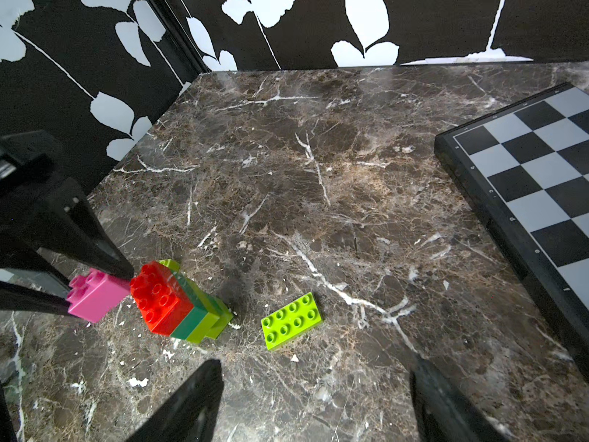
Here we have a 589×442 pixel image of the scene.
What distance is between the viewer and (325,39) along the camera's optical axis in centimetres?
50.1

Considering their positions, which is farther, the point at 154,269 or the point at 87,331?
the point at 87,331

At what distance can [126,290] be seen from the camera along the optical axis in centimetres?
19.7

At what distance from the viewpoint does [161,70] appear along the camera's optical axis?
70.9 cm

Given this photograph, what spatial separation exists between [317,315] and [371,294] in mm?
60

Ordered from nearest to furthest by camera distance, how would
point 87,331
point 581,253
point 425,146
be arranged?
point 581,253
point 425,146
point 87,331

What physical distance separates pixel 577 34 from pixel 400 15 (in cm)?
23.6

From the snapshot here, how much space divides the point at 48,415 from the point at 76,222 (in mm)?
324

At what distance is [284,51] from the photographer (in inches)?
22.68

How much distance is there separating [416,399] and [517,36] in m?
0.482

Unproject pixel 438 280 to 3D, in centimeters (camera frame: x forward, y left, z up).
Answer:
(23.1, -14.2, -5.5)

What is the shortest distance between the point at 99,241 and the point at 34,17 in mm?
631

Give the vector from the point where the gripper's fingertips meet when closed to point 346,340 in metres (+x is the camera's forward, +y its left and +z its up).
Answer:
(0.145, -0.044, -0.057)

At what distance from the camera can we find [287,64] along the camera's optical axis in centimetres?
59.6

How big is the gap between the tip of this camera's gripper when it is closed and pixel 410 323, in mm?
169

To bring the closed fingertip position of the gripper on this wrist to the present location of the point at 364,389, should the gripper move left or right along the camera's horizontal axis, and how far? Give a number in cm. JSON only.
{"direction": "right", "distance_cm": 5.4}

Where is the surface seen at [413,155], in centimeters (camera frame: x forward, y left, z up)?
(31.7, -15.9, 8.0)

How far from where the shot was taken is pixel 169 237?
42.4 cm

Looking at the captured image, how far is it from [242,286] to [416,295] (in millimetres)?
205

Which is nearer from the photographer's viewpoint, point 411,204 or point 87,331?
point 411,204

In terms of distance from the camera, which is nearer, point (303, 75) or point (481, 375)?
point (481, 375)

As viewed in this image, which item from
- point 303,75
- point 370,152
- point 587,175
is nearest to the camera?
point 587,175

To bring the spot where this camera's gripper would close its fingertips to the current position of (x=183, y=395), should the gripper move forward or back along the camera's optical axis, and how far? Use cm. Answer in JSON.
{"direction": "back", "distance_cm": 1.9}

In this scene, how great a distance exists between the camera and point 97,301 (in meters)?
0.189

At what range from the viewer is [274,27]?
0.544m

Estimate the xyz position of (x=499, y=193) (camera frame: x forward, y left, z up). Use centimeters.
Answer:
(22.0, -19.5, 2.4)

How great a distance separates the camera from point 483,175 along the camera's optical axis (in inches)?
9.28
